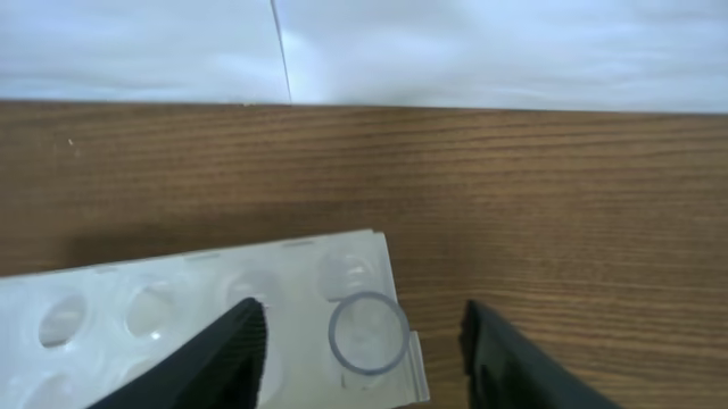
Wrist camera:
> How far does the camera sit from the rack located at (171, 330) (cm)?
11.1
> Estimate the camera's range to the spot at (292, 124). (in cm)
26.5
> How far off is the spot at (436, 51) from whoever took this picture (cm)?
23.3
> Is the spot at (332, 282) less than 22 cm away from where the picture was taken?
Yes.
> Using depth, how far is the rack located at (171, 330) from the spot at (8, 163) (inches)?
9.3
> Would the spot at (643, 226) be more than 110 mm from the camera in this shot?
Yes.
